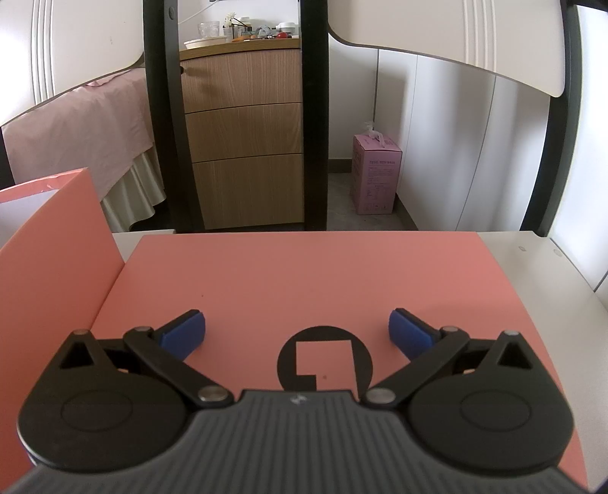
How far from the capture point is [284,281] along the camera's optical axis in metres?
0.17

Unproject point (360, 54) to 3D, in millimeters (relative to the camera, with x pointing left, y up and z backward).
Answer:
(-249, 747, -909)

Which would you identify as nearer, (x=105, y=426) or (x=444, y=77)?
(x=105, y=426)

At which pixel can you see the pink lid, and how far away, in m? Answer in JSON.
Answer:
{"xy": [304, 274], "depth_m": 0.177}

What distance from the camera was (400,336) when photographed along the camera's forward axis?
0.386 feet

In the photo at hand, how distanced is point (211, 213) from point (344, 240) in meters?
0.69

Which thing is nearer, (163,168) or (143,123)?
(163,168)

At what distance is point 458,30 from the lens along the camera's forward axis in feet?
0.54

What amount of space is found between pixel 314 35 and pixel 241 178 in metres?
0.62

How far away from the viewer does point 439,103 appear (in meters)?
0.57

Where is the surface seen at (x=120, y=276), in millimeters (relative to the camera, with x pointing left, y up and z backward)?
(131, -22, -182)

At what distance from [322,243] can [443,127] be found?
57.3 centimetres

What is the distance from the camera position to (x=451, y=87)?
0.50m

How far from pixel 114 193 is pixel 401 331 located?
28.69 inches

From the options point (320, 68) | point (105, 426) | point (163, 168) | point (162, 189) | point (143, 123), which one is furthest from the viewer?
point (162, 189)

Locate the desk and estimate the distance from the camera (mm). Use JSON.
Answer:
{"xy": [532, 258], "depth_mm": 248}

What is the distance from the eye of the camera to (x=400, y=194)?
0.92 metres

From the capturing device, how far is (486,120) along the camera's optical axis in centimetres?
41.0

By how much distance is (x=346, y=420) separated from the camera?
0.05 m
